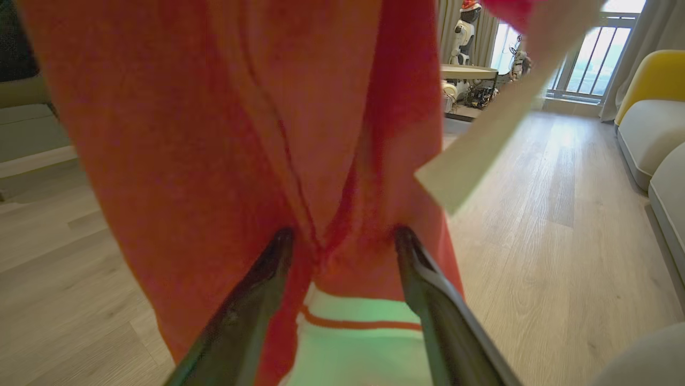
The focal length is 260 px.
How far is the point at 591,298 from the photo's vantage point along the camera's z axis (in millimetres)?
741

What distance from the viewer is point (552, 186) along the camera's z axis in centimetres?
133.7

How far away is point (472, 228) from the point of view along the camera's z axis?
103.5 centimetres

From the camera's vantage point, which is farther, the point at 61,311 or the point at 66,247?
the point at 66,247

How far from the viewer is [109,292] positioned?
30.00 inches

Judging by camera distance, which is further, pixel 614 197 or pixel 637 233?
pixel 614 197

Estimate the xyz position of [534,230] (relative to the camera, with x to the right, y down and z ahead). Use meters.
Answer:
(0.754, 0.148, 1.026)

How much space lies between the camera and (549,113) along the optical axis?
110.05 inches

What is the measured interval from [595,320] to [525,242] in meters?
0.322

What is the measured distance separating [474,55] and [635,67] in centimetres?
144.0

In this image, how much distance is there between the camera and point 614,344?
61.8 cm

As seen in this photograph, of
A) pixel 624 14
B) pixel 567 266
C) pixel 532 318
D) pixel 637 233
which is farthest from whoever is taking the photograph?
pixel 624 14

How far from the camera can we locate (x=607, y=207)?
117.1 cm

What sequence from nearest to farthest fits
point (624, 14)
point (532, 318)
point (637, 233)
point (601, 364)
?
point (601, 364) < point (532, 318) < point (637, 233) < point (624, 14)

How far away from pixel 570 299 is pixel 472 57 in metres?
3.038

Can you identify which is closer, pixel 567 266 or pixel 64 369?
pixel 64 369

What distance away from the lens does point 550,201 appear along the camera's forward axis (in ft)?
3.976

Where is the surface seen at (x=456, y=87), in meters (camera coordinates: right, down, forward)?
(1.287, -1.177, 2.965)

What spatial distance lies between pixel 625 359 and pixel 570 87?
11.657ft

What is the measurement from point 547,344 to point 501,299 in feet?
0.468

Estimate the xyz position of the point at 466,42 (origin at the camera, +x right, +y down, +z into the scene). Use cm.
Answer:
(127.7, -152.2, 267.5)

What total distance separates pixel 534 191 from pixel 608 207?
29.5 centimetres

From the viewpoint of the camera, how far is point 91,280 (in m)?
0.800
